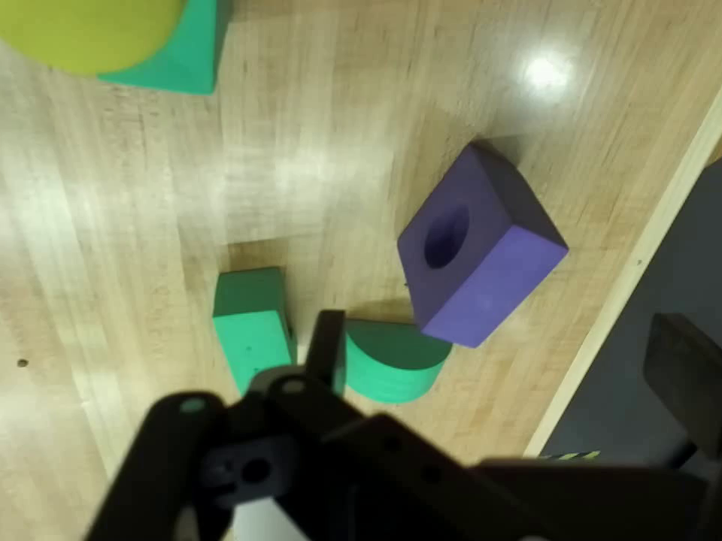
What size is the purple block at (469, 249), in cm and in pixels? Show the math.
Actual span ≈ 8.8 cm
Edges: (413, 308), (529, 187)
Span in pixels = sqrt((529 - 413)^2 + (308 - 187)^2) = 168 px
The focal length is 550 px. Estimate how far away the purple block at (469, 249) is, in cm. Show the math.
Depth = focal length * actual span / span in pixels = 550 * 8.8 / 168 = 28.8 cm
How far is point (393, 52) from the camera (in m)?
0.263
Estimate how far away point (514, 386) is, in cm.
46.0
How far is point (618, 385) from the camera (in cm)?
221.8
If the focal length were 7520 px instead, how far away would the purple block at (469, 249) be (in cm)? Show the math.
Depth = focal length * actual span / span in pixels = 7520 * 8.8 / 168 = 393.9 cm
